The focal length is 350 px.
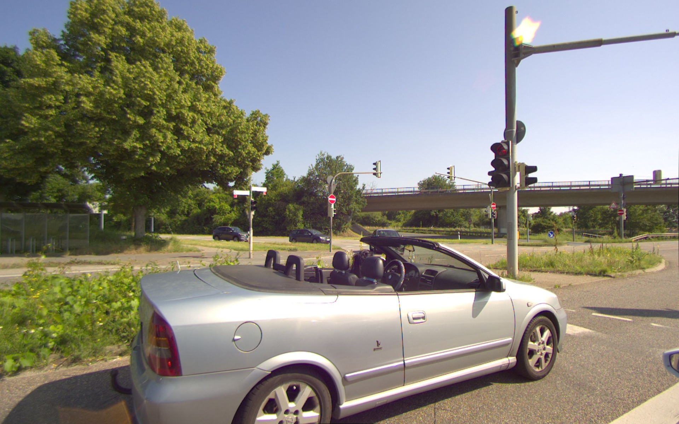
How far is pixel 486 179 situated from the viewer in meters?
9.01

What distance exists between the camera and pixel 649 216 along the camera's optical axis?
64.6m

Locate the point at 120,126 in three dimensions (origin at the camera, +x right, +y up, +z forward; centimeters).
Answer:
(-1064, 406, 1668)

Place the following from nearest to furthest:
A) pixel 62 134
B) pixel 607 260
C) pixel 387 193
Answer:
pixel 607 260, pixel 62 134, pixel 387 193

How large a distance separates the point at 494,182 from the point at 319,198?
4213 centimetres

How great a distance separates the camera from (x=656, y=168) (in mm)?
33607

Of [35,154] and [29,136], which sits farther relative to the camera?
[35,154]

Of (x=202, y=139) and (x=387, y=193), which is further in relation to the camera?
(x=387, y=193)

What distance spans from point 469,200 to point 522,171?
164ft

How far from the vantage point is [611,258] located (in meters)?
10.4

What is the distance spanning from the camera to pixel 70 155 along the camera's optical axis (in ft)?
67.6

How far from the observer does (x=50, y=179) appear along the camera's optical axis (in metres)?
27.4

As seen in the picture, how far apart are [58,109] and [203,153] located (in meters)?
7.77

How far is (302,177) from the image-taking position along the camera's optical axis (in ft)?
166

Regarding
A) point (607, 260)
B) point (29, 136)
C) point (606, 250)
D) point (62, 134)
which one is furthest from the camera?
point (62, 134)

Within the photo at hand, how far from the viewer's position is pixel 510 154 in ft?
28.9

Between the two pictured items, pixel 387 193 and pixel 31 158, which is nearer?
pixel 31 158

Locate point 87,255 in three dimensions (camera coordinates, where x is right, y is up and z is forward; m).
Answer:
(-11.08, -1.70, 15.15)

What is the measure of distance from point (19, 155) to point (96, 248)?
5.41 m

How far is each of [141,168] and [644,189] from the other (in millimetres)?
64121

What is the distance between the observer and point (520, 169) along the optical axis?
8.50 m

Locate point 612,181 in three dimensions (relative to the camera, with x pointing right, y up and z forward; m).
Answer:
(28.38, 3.31, 36.55)

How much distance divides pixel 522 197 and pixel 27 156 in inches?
2263
